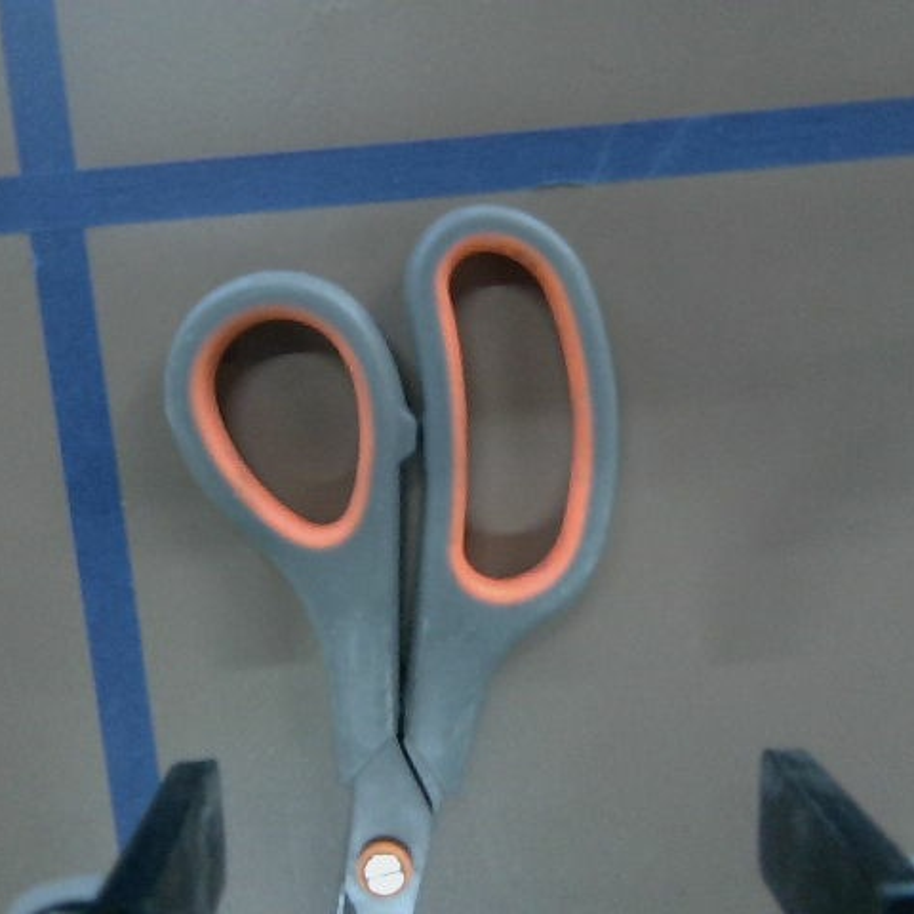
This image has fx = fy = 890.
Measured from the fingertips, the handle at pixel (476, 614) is 3.0 centimetres away.
